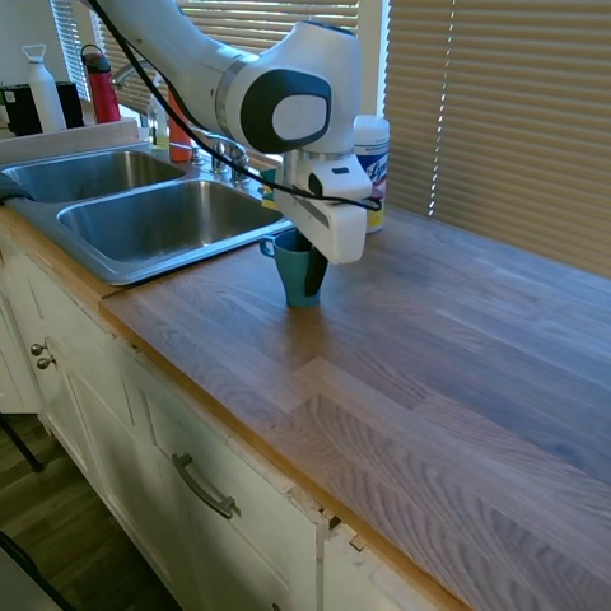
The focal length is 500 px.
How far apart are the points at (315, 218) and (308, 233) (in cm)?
3.1
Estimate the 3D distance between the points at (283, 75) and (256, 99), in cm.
3.6
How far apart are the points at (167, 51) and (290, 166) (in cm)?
17.7
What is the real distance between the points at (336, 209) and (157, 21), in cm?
26.0
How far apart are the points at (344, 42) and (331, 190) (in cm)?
15.1
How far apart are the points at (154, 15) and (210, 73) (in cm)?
7.0
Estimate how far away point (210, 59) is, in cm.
53.2
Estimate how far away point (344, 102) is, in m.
0.56
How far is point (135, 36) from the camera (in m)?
0.49
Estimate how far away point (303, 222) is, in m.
0.66
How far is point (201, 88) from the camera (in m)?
0.53
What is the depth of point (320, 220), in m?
0.62
